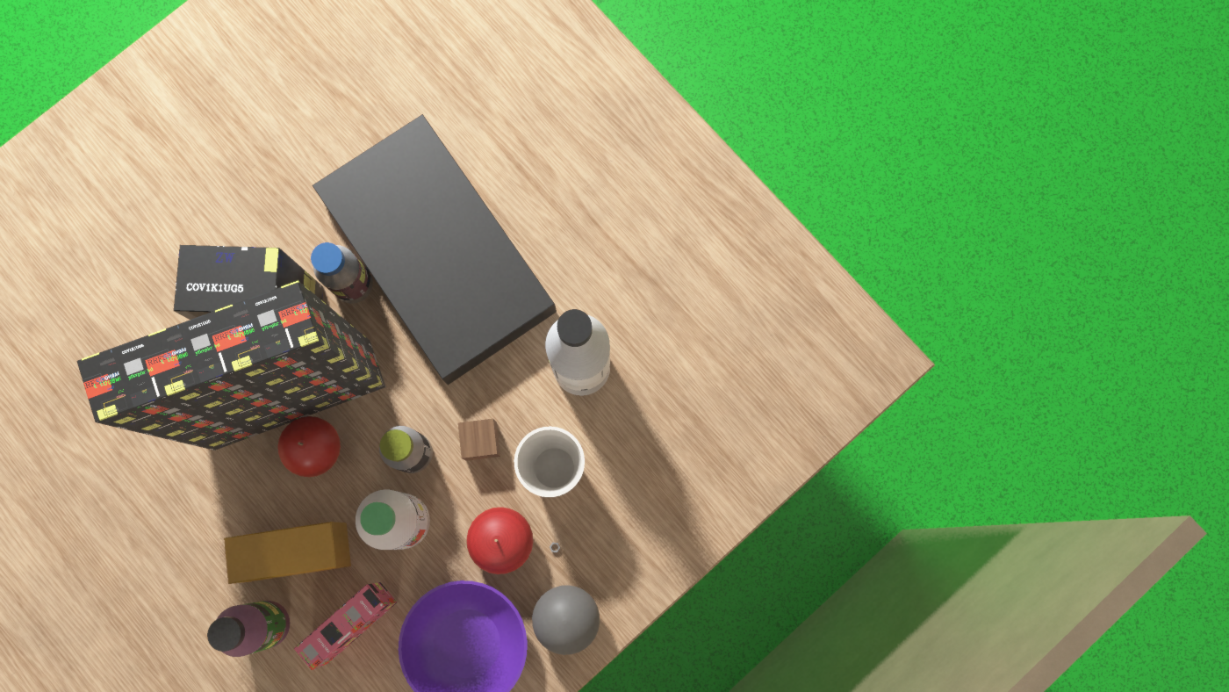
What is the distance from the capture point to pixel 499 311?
1.180 m

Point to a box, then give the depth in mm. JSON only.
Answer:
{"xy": [434, 249], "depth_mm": 1191}

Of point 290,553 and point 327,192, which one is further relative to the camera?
point 327,192

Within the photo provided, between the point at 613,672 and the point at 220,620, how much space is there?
1.008 metres

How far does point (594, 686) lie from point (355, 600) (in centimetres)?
91.8

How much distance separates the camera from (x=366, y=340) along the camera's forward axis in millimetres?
1194

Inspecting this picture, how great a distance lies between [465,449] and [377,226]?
9.79 inches

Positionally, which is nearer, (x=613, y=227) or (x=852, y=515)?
(x=613, y=227)

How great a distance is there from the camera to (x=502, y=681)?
3.744 ft

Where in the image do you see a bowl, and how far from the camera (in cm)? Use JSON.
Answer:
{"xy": [463, 640], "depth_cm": 116.3}

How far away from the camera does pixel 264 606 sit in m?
1.123

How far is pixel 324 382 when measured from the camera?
1083 mm

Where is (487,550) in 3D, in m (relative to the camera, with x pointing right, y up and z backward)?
(-0.123, -0.198, -1.124)

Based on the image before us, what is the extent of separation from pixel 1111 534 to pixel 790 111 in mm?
1178

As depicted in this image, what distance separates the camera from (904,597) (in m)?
1.541

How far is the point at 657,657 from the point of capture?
194.3 cm

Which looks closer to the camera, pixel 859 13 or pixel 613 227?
pixel 613 227

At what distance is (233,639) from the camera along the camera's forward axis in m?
1.040

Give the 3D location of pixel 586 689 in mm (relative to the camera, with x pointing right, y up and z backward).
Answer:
(-46, -574, -1934)
